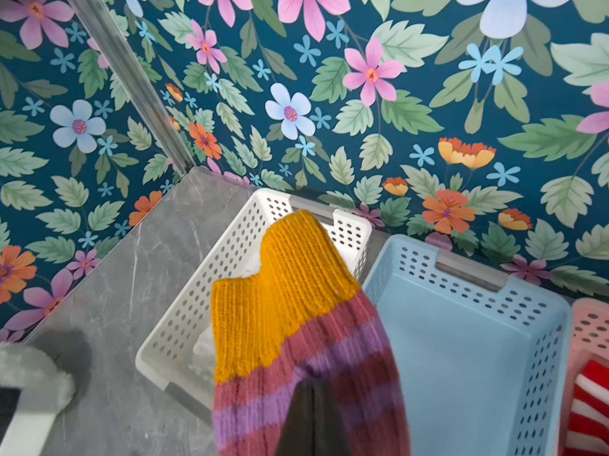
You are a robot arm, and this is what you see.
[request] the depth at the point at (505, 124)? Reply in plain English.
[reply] 31 centimetres or so.
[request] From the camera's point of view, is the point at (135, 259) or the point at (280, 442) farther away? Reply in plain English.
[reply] The point at (135, 259), it's more distant.
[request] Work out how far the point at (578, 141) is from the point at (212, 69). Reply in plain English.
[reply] The distance is about 47 centimetres.
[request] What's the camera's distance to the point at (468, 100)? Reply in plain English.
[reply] 31 centimetres.
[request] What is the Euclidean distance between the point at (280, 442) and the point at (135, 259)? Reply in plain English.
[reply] It's about 60 centimetres.
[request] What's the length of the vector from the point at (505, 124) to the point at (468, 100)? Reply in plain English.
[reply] The distance is about 4 centimetres.
